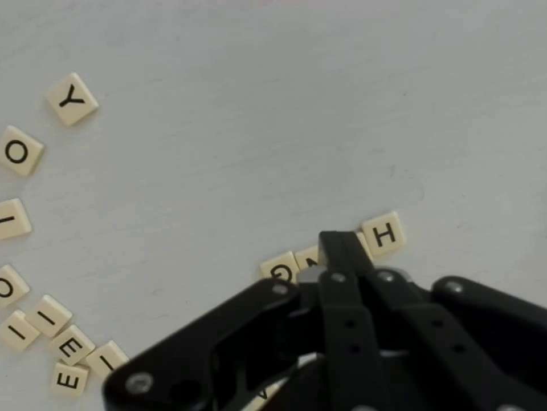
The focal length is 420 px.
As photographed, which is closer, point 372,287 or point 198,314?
point 372,287

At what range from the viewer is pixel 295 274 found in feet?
0.736

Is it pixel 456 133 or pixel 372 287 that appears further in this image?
pixel 456 133

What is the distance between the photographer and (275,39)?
0.195 m

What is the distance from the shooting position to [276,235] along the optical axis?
0.221 metres

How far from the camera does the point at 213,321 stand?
0.105 meters

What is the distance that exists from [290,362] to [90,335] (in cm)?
15.8

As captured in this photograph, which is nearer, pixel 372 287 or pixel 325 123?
pixel 372 287

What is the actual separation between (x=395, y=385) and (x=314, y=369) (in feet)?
0.056

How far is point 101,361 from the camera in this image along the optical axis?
0.234 meters

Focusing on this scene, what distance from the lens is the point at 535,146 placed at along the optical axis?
0.211 meters

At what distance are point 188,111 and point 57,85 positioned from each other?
6.2 centimetres

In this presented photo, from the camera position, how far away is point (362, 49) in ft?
0.647

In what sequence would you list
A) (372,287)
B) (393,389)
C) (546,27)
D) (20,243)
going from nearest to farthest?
1. (393,389)
2. (372,287)
3. (546,27)
4. (20,243)

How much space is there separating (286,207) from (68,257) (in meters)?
0.120

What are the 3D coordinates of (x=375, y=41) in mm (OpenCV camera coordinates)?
(48, -76, 197)

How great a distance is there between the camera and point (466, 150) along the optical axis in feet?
0.692

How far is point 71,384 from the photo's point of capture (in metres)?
0.238

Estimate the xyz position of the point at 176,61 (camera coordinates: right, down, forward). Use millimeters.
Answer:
(-46, -68, 197)

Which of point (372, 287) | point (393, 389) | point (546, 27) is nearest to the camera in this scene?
point (393, 389)

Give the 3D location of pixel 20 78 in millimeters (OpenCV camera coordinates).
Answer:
(-121, -61, 198)

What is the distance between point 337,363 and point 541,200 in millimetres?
187

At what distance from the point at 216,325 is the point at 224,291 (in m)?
0.127
